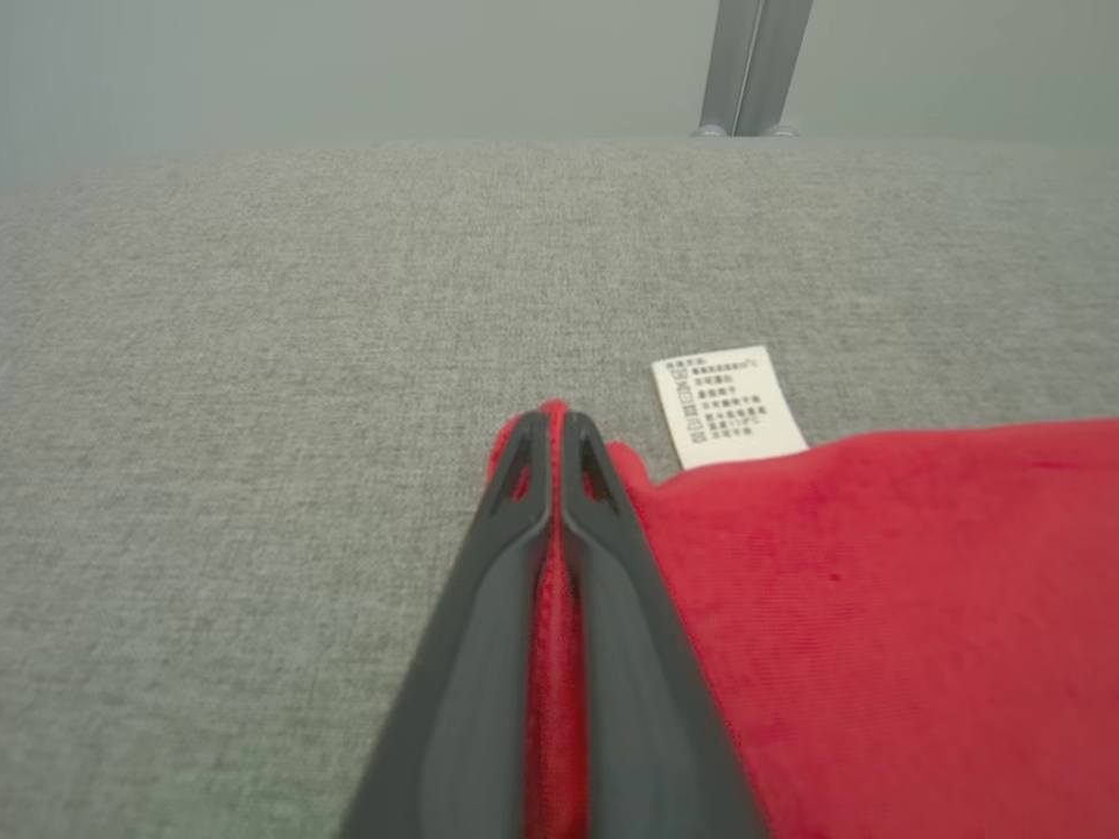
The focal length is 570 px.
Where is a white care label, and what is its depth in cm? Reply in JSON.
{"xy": [727, 407], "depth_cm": 12.2}
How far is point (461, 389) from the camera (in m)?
0.13
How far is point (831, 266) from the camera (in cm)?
15.4
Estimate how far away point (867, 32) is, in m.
0.45
